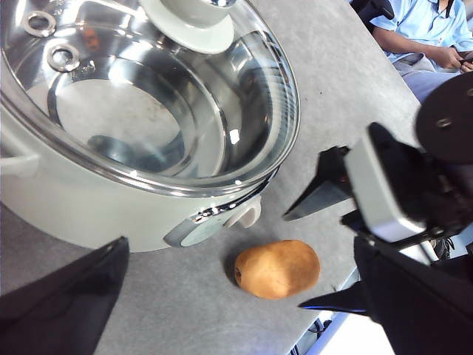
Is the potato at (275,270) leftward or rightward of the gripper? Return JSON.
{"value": "right"}

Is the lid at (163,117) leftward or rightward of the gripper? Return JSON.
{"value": "left"}

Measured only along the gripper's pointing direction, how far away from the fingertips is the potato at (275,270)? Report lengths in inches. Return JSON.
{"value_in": 6.4}

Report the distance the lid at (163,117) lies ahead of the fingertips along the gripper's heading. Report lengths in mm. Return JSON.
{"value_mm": 257}

